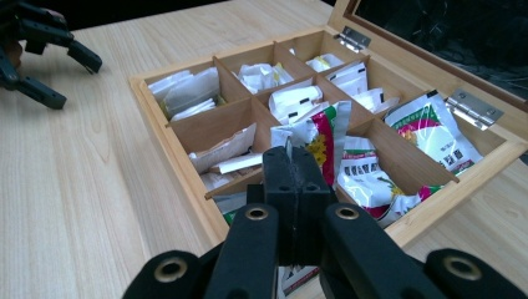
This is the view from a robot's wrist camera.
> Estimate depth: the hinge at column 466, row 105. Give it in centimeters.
22.4 cm
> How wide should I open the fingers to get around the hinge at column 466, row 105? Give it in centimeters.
2.0 cm
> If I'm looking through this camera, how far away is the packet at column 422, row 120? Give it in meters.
0.226 m
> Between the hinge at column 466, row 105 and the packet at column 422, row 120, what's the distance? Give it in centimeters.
3.7 cm
